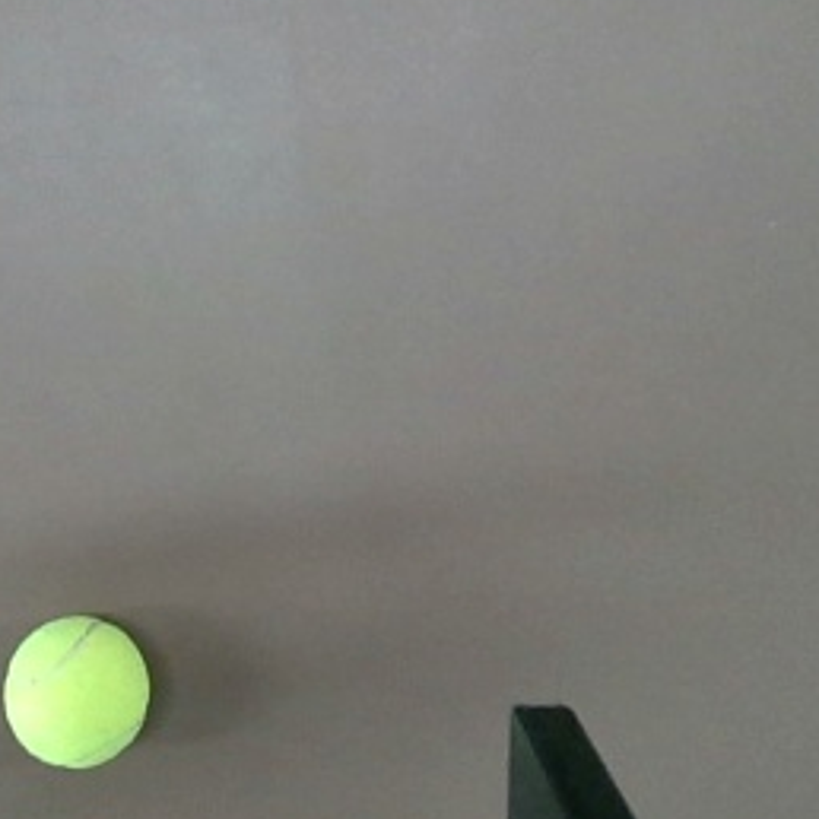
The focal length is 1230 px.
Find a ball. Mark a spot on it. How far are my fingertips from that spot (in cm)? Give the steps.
Where the fingertips would meet: pixel (151, 732), depth ~ 16.4 cm
Ball: pixel (77, 693), depth ~ 54.9 cm
Ahead = object depth - fingertip depth = 54.9 - 16.4 = 38.5 cm
Right of the fingertips ~ -5.7 cm
Down from the fingertips ~ 12.8 cm
Straight-line distance = sqrt(ahead**2 + right**2 + down**2) = sqrt(38.5**2 + (-5.7)**2 + 12.8**2) = 41.0 cm
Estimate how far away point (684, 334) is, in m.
0.581
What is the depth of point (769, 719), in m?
0.582
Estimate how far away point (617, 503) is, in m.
0.582
